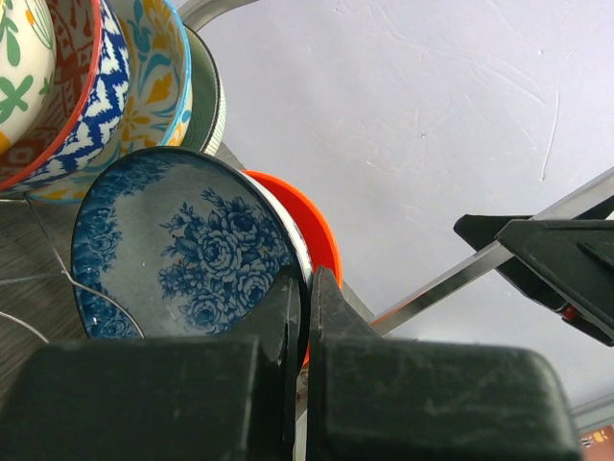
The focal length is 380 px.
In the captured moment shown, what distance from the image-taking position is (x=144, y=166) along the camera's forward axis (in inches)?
6.47

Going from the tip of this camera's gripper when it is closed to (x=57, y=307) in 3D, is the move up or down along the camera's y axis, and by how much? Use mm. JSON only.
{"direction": "down", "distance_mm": 24}

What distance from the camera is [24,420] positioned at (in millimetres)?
30

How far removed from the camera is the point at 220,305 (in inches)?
7.03

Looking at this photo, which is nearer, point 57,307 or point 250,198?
point 250,198

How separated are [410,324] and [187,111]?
0.560m

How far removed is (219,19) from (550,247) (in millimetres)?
497

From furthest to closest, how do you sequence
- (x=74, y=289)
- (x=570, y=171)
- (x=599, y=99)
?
(x=570, y=171) → (x=599, y=99) → (x=74, y=289)

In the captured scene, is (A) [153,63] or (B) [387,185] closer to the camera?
(A) [153,63]

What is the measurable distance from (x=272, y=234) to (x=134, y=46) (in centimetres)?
16.9

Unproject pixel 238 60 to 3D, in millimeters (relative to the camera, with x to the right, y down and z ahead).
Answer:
(-96, -240, 521)

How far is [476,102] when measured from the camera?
503 mm

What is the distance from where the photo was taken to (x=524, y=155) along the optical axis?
1.712ft

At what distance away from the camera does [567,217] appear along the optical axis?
200 millimetres

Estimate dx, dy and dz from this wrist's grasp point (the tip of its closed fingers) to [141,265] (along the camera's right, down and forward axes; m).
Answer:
(-0.082, 0.000, 0.042)

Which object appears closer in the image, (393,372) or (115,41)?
(393,372)

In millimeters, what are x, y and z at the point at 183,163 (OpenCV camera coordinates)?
(-52, -29, 157)

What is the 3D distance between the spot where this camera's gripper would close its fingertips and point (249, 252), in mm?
28

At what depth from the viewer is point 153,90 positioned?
9.29 inches

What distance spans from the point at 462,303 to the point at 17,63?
0.632m

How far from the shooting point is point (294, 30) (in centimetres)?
49.8

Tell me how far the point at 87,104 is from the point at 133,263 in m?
0.078

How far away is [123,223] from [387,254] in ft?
1.548

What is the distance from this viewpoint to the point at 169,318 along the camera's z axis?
0.627 ft

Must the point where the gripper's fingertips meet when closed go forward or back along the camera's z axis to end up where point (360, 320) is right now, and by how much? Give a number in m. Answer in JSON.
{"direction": "back", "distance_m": 0.058}

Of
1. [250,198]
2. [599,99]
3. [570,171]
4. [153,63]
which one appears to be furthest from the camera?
[570,171]

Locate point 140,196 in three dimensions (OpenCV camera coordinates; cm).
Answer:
(-7.8, -1.7, 17.6)
